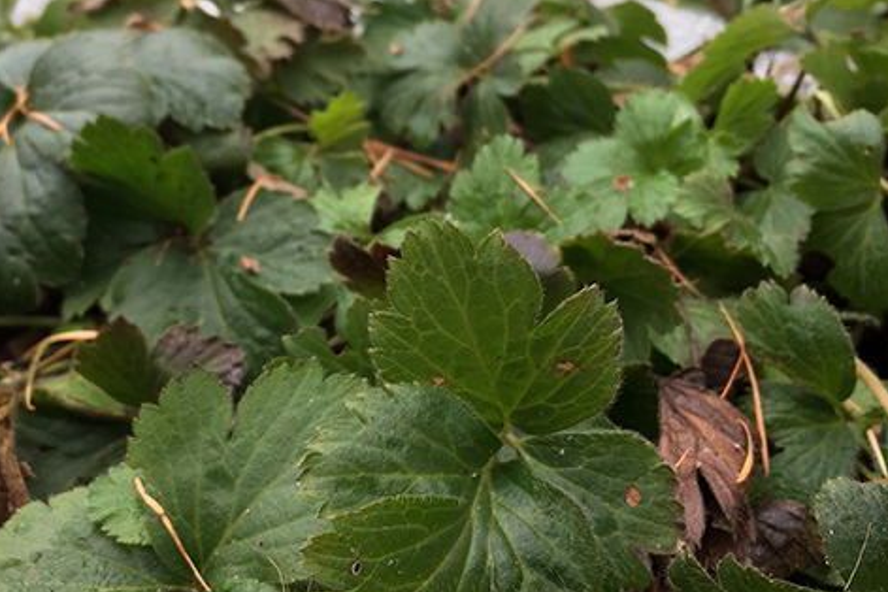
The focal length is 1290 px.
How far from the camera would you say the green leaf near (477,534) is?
21.6 centimetres

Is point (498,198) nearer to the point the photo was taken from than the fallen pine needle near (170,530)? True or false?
false

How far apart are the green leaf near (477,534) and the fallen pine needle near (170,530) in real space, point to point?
5.6 centimetres

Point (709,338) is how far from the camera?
27.0 centimetres

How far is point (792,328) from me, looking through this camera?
25.0 centimetres

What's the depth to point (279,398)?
24.2 centimetres

